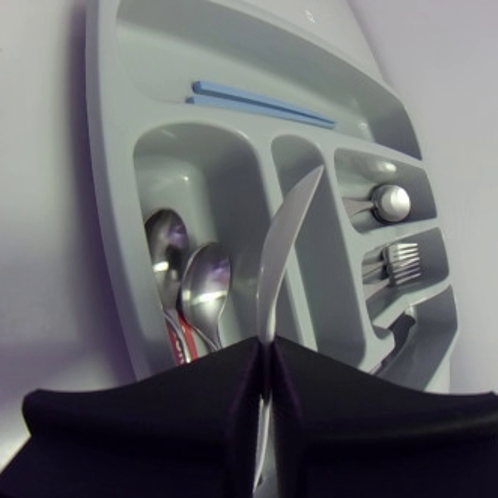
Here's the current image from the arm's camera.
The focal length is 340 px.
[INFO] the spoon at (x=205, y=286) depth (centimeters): 14.3
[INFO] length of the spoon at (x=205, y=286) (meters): 0.038
